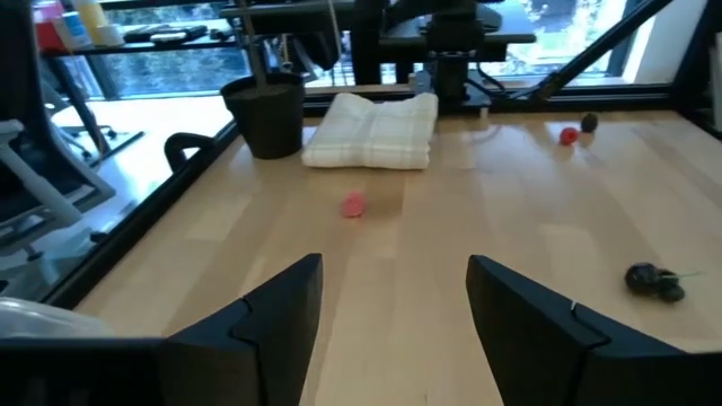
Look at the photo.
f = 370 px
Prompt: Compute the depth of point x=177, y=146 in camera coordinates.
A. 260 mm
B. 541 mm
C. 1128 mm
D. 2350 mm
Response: B

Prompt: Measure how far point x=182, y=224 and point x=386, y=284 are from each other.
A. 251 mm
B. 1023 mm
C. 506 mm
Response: A

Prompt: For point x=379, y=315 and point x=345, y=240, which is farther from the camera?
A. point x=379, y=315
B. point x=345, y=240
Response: B

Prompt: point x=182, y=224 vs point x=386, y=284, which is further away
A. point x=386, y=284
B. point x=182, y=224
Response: B

